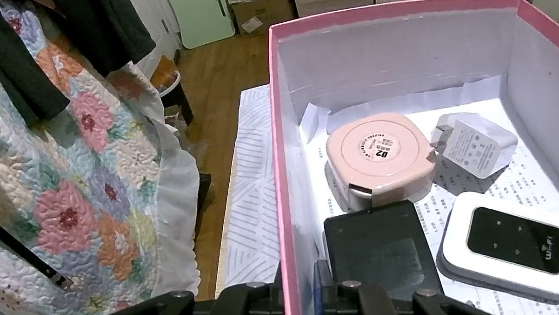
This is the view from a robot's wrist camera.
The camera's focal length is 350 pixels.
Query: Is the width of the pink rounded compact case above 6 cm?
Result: yes
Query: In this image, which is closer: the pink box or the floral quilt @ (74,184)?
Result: pink box
